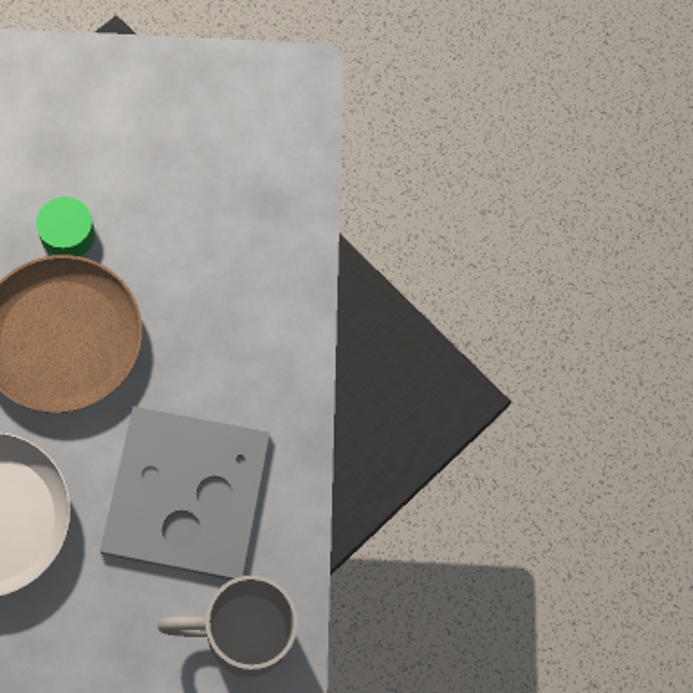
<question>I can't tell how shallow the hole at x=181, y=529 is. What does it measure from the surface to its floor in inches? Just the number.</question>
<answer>0.3</answer>
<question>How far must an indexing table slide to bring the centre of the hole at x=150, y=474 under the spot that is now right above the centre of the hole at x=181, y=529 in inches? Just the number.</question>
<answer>2.0</answer>
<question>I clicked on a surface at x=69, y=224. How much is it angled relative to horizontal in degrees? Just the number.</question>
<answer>0</answer>
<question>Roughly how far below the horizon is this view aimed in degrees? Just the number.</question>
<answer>71</answer>
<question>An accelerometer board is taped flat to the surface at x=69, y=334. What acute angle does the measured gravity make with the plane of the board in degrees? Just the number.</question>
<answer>90</answer>
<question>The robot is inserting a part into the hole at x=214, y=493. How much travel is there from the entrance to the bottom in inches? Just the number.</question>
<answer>0.2</answer>
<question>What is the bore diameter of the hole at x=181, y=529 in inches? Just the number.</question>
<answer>1.2</answer>
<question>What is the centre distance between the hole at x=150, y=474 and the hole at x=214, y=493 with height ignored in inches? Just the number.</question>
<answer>2.2</answer>
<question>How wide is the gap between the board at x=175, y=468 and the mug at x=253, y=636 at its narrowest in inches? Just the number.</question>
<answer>0.3</answer>
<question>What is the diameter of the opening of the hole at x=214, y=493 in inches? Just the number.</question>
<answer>1.2</answer>
